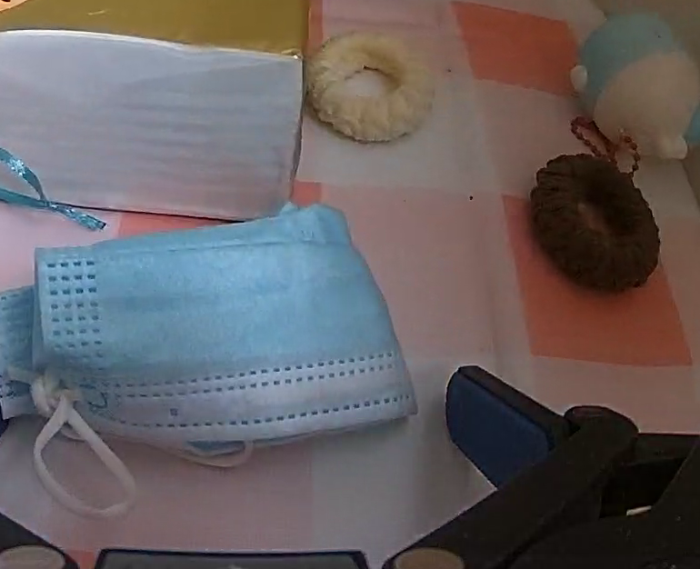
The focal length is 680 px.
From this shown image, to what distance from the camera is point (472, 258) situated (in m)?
0.189

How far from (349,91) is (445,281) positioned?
0.236ft

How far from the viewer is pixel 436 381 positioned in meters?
0.165

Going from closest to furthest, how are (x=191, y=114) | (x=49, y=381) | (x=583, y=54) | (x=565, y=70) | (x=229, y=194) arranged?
(x=49, y=381) < (x=191, y=114) < (x=229, y=194) < (x=583, y=54) < (x=565, y=70)

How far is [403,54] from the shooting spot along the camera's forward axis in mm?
221

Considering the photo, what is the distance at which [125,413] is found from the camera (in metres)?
0.127

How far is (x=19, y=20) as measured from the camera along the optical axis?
0.438 feet

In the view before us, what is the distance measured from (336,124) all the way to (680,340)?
0.412 ft

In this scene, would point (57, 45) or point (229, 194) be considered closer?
point (57, 45)

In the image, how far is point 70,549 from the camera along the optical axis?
4.95 inches

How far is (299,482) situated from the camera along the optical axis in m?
0.144

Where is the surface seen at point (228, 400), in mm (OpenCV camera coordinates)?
(-24, 23, 132)

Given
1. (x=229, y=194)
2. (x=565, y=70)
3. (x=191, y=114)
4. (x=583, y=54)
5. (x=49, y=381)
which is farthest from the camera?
(x=565, y=70)

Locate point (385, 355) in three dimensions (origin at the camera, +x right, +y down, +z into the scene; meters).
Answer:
(0.008, 0.015, 0.147)

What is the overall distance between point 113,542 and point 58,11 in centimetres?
12.0

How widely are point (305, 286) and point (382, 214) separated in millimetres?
59

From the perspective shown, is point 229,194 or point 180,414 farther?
point 229,194

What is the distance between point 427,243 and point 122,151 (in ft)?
0.285

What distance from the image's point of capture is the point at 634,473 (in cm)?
8.8

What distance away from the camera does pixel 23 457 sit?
135mm

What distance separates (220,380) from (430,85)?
0.133 meters

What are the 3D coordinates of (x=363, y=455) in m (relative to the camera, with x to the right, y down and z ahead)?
(0.004, 0.039, 0.151)
